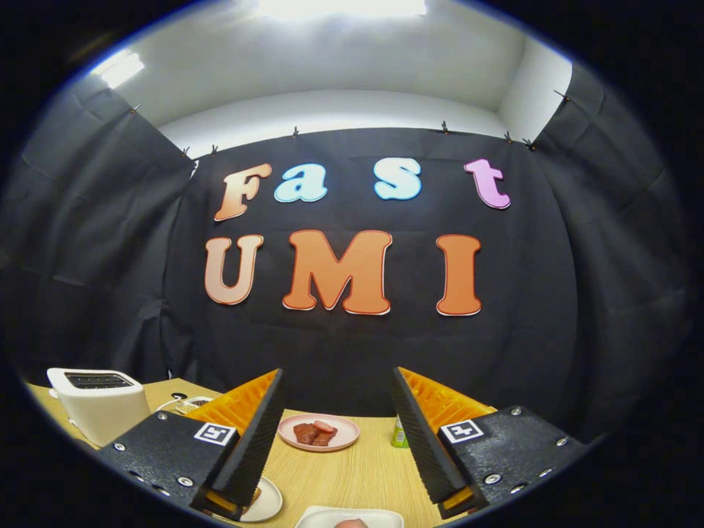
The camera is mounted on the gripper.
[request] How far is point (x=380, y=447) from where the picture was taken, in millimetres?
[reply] About 388 mm from the camera.
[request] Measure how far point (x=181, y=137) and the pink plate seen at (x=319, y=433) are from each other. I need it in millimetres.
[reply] I'd say 2714 mm.
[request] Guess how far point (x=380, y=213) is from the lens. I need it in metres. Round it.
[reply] Point (x=380, y=213) sits about 0.87 m away.
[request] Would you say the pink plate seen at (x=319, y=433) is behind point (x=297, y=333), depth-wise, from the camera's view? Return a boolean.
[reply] false
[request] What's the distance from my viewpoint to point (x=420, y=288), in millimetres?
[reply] 752 mm.
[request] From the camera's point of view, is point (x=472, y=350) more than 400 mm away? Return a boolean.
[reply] true
